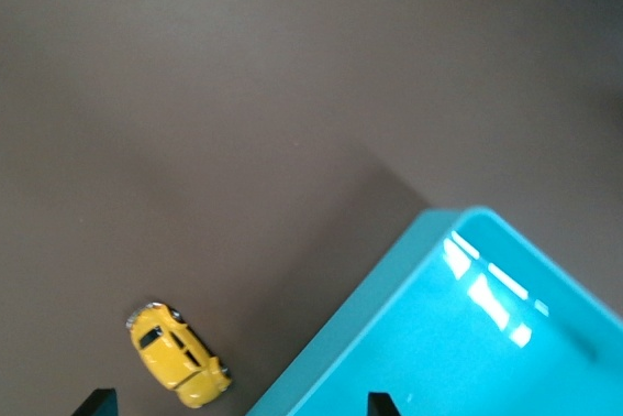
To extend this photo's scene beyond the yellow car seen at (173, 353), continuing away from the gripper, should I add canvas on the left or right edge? Left.
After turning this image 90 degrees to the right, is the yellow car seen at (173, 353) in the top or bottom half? Top.
